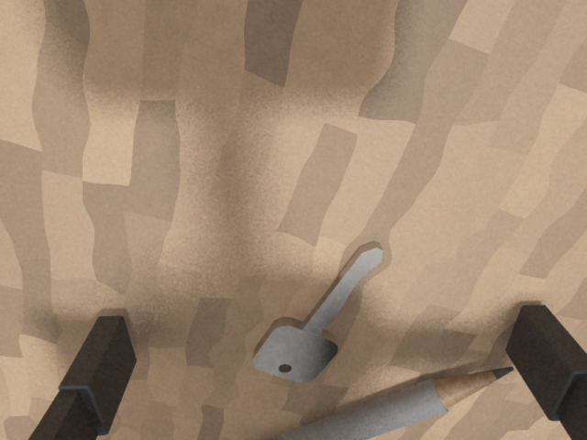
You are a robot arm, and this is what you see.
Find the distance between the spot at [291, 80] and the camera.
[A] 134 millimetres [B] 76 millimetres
[B]
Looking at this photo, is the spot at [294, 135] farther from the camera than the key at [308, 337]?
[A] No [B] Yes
[A]
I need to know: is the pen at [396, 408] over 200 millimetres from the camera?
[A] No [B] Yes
[A]
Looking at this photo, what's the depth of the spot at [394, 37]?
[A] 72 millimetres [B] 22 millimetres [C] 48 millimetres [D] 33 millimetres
[A]
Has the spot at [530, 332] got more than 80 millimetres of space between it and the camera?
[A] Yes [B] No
[A]
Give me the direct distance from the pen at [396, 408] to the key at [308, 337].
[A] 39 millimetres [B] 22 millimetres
[A]
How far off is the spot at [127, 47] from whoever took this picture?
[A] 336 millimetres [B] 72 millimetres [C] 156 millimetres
[B]
